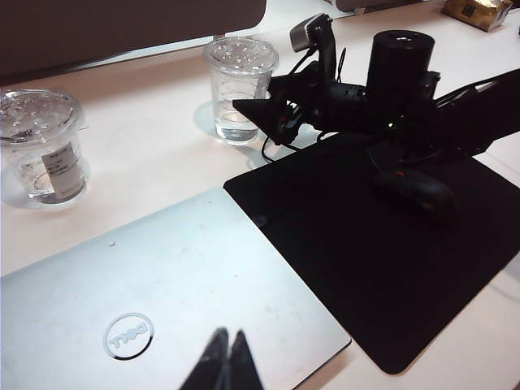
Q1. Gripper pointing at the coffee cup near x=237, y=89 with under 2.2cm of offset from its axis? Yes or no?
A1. no

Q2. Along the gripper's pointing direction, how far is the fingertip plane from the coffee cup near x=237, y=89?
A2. roughly 40.9cm

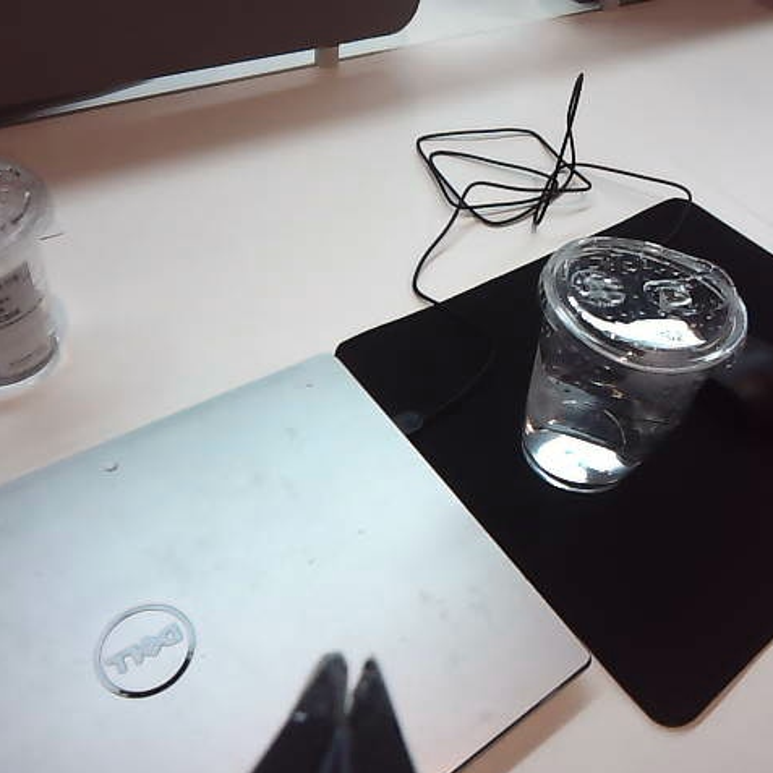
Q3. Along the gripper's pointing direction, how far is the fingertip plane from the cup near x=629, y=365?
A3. roughly 22.6cm

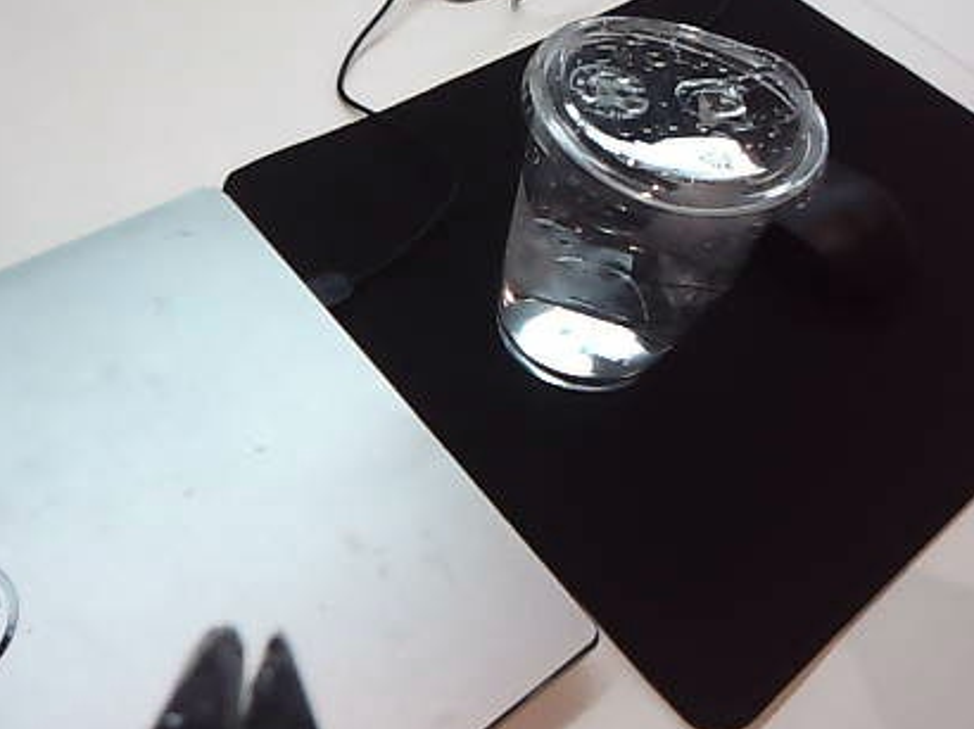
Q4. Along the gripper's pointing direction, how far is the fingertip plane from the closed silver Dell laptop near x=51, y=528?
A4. roughly 18.8cm

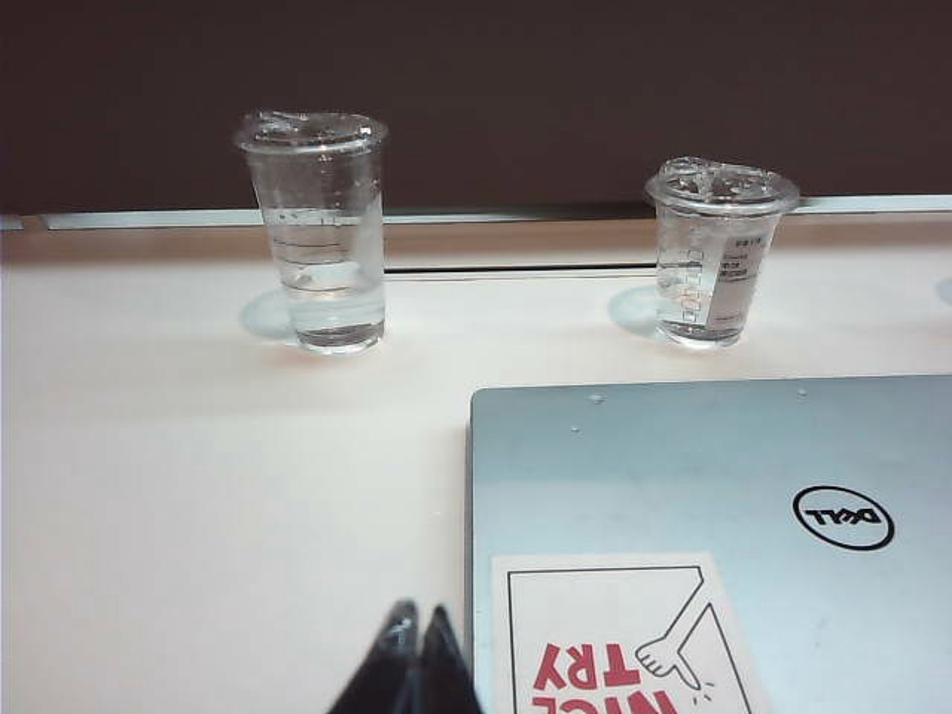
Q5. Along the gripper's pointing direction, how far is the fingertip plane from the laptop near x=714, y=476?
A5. roughly 19.2cm

